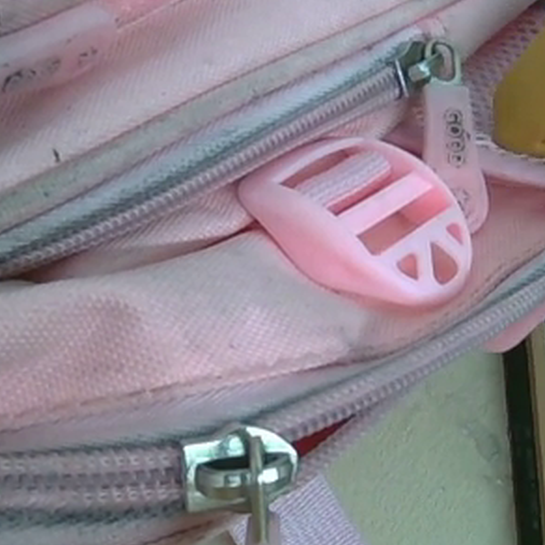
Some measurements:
From this photo, how wide is the pink buckle, in mm? Answer: 33 millimeters
Find the depth of the pink backpack. In mm, please. Answer: 99 millimeters
how far is the pink buckle seen at x=368, y=223 from the zipper seen at x=124, y=480 in real life
In mm, please. Answer: 57 millimeters
From where this photo was taken, how far away is the pink buckle, in mm? Answer: 118 millimeters
